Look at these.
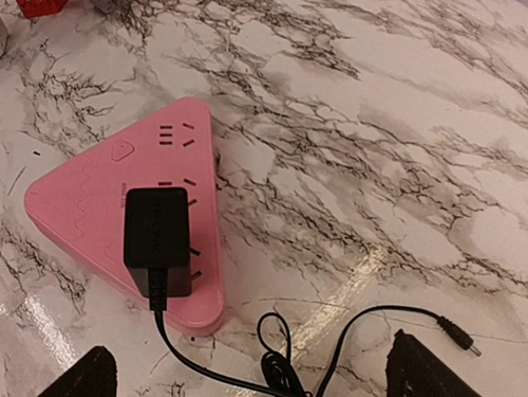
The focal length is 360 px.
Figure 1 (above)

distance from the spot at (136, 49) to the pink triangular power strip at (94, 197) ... 190 millimeters
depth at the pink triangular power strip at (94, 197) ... 190 millimeters
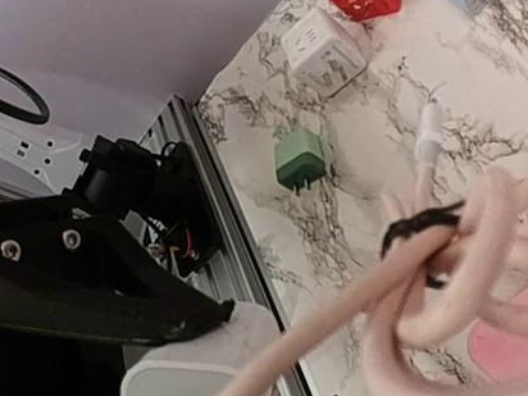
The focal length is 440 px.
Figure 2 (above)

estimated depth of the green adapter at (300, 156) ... 394 millimeters
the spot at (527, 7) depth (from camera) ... 295 millimeters
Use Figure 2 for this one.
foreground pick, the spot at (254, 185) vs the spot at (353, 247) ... the spot at (353, 247)
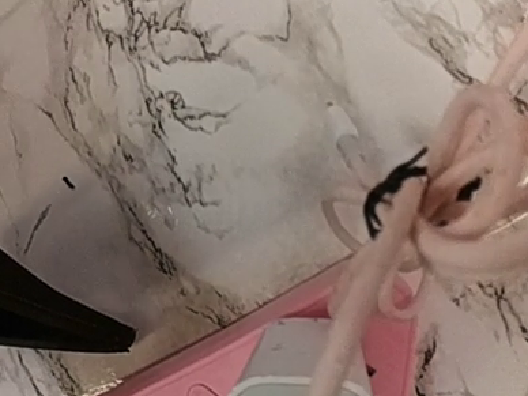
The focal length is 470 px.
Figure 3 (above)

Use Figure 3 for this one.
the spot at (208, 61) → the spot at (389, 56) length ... 67 millimeters
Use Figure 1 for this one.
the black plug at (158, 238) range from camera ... 136 millimeters
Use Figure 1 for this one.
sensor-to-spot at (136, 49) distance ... 314 millimeters
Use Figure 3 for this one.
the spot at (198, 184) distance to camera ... 170 millimeters
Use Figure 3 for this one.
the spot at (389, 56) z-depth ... 152 millimeters
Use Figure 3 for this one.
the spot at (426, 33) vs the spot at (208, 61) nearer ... the spot at (426, 33)
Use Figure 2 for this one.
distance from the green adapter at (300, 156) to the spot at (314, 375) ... 186 millimeters
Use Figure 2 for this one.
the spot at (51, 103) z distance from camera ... 631 millimeters
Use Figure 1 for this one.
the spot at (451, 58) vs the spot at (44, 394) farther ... the spot at (451, 58)
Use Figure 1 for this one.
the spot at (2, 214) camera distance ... 233 millimeters
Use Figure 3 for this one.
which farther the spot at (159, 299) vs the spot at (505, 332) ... the spot at (159, 299)
